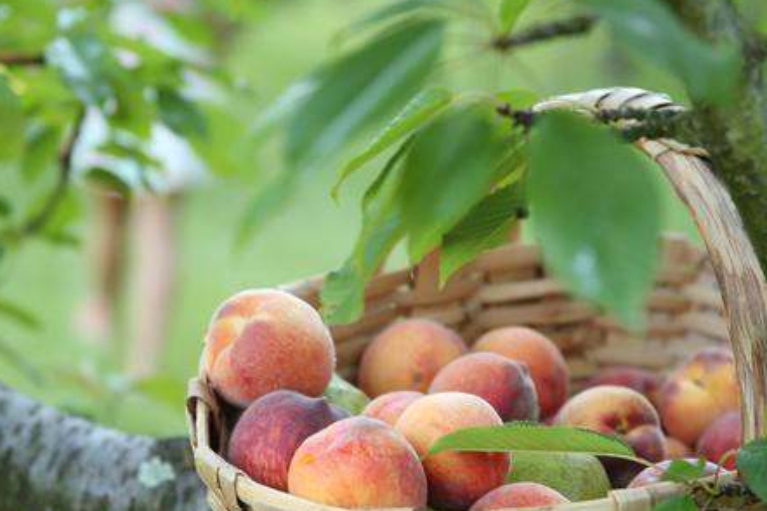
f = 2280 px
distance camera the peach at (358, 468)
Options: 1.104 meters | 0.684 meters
1.104 meters

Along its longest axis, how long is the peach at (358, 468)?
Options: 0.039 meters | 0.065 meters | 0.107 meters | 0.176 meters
0.065 meters

